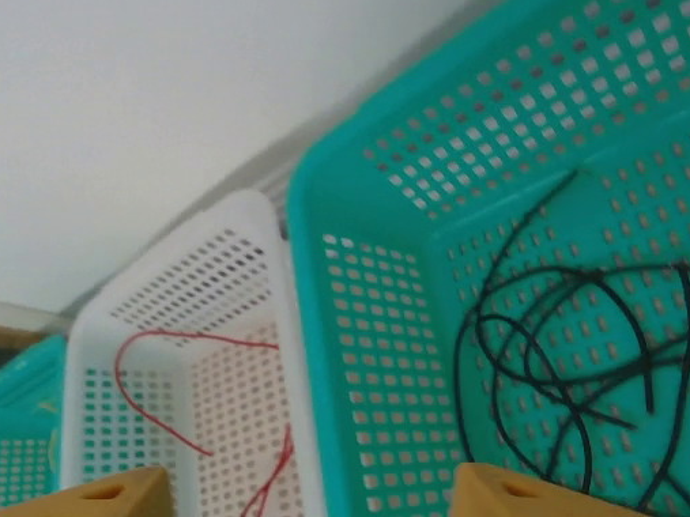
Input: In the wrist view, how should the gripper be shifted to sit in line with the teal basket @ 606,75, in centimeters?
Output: 14.7 cm right, 5.1 cm up.
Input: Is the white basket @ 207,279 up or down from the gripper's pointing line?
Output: Down.
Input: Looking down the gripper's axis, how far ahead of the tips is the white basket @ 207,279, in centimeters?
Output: Approx. 31.9 cm.
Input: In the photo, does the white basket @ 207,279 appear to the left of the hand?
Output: Yes.
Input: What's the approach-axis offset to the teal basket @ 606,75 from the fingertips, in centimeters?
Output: Approx. 22.3 cm.
